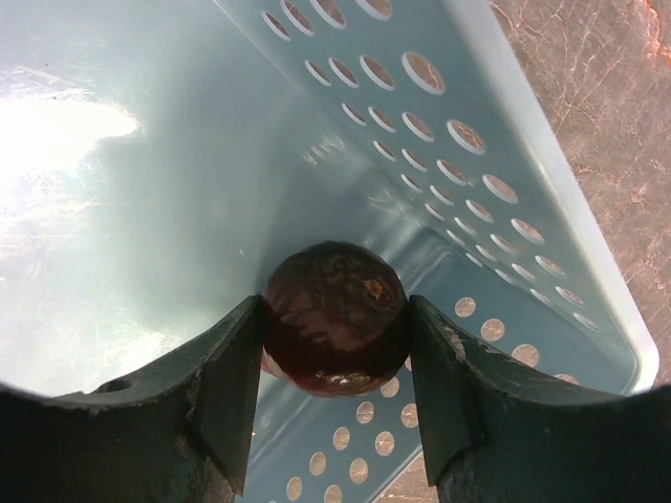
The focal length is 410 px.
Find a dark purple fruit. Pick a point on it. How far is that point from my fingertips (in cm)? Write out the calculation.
Where the fingertips would meet: pixel (335, 303), depth ≈ 14.9 cm
Dark purple fruit: pixel (333, 308), depth ≈ 12.1 cm
Ahead = object depth − fingertip depth = 12.1 − 14.9 = -2.8 cm
Right of the fingertips ≈ 0.0 cm
Down from the fingertips ≈ -0.2 cm
Total distance = √(ahead² + right² + down²) = √((-2.8)² + 0.0² + (-0.2)²) = 2.8 cm
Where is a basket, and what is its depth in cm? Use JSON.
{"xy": [545, 241], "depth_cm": 9.0}
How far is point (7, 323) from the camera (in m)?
0.120
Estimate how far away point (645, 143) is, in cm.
19.8
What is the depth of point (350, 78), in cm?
9.3
